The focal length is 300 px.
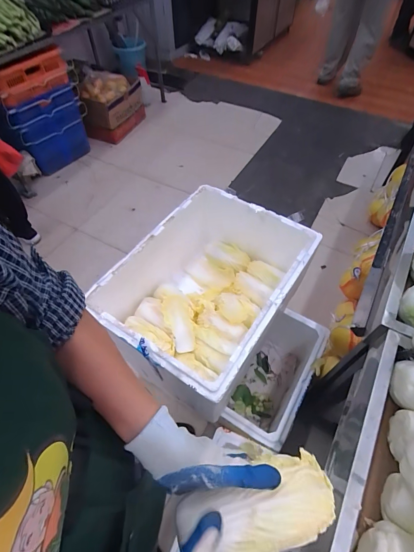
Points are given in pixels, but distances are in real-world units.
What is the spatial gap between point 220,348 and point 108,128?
6.058 ft

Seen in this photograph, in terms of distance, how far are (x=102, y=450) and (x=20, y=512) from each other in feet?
0.595

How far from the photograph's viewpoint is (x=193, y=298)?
1.058 metres

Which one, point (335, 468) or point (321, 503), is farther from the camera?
point (335, 468)

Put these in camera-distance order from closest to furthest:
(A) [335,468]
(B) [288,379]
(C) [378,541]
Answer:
(C) [378,541] < (A) [335,468] < (B) [288,379]

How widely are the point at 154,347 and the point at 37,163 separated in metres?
1.700

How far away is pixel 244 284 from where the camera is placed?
105.4 centimetres

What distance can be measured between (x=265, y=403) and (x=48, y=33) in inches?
79.95

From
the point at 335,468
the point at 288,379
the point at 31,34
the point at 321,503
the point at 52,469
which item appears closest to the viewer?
the point at 52,469

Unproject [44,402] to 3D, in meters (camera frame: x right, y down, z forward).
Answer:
(-0.115, 0.090, 0.215)

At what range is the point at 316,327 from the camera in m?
1.082

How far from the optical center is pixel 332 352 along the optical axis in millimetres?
1134

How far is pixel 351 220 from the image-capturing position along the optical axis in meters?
1.798

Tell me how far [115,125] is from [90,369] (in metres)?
2.141

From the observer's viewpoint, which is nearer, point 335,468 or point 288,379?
point 335,468

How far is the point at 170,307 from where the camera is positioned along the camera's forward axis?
0.944 meters

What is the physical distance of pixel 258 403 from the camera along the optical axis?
1.191 m

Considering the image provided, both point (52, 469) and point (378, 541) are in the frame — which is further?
point (378, 541)

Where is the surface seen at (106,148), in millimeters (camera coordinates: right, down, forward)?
(-690, -877, 2077)

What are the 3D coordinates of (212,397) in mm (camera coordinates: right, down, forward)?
(12, 267, 663)

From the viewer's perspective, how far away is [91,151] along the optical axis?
2016 millimetres

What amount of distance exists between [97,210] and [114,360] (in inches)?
65.57

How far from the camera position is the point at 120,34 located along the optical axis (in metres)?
2.245
